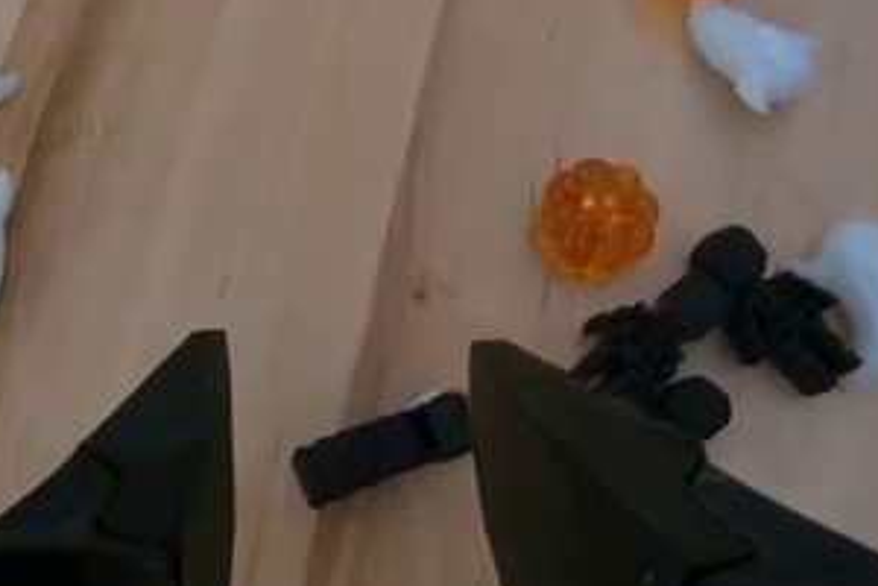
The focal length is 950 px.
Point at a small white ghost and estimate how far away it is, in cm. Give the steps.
Pixel: (759, 54)
Opposite edges: (693, 37), (806, 84)
Size in the image = sqrt((806 - 693)^2 + (84 - 37)^2) = 122 px
True size ≈ 2.4 cm
Depth = focal length * true size / size in the image = 950 * 2.4 / 122 = 18.7 cm
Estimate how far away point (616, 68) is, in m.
0.202
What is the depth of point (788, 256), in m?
0.188
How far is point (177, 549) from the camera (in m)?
0.064
